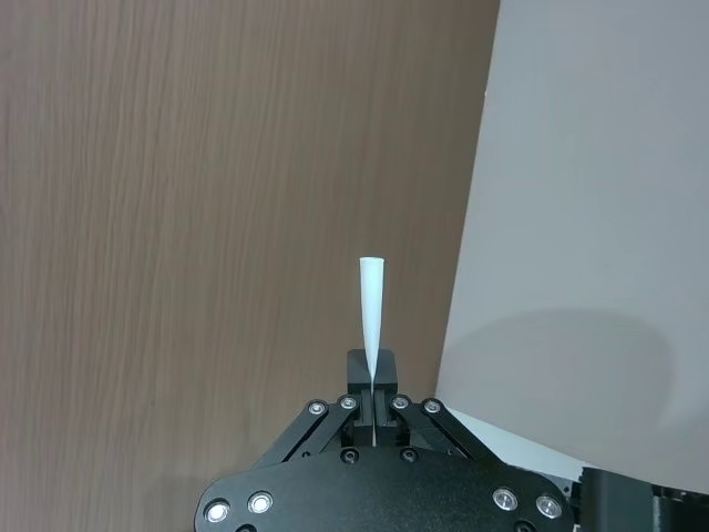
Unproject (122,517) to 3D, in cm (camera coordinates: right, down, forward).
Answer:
(-18.9, 20.4, 35.3)

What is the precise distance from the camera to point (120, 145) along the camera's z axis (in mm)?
297

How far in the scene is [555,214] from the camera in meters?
0.653

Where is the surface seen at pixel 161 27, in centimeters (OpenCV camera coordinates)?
(-13.5, -16.9, 30.2)

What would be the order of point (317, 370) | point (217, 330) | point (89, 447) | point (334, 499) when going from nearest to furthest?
point (334, 499) < point (89, 447) < point (217, 330) < point (317, 370)

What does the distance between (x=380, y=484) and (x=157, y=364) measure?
279mm

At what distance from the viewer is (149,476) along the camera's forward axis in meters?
0.365

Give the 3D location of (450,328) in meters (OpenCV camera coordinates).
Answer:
(0.172, 0.108, 0.776)

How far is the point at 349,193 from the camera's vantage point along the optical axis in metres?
0.499

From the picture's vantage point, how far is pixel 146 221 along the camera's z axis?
12.67 inches

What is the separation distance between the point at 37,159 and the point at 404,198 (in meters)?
0.423

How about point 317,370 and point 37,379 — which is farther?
point 317,370

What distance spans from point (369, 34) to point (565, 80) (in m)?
0.332

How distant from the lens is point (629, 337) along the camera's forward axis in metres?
0.607

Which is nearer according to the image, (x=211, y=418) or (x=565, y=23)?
(x=211, y=418)

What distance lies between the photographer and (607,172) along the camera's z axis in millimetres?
606

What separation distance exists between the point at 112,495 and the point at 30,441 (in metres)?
0.088

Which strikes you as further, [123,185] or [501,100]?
[501,100]

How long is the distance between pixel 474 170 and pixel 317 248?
377mm

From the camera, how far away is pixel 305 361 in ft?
1.642

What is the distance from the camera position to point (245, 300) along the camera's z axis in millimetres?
412

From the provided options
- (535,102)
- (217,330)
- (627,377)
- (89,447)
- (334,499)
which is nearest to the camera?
(334,499)

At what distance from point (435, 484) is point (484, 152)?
26.15 inches
